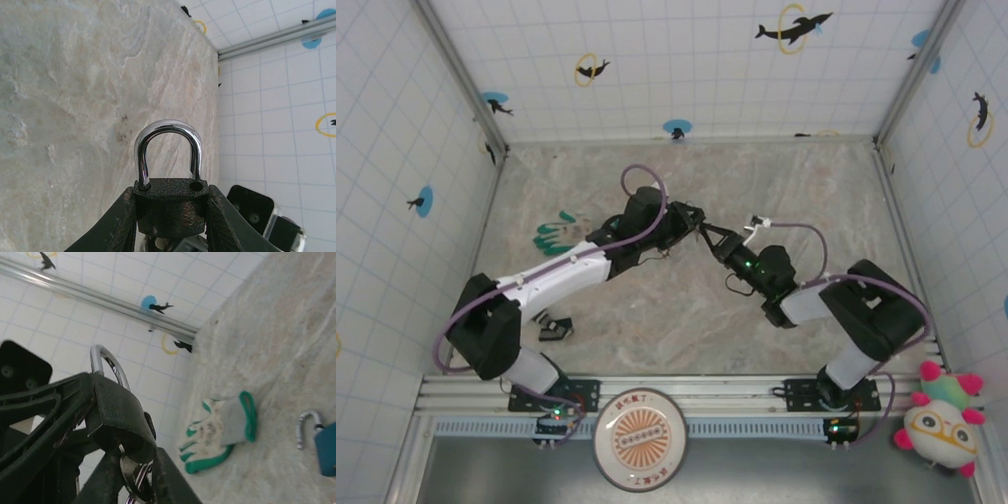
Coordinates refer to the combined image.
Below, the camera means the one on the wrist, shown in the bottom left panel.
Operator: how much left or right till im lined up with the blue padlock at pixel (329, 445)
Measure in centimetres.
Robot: 16.0 cm to the right
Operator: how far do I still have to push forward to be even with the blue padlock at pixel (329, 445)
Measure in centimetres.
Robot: 10.2 cm
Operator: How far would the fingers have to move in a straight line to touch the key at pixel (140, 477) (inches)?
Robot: 0.3 in
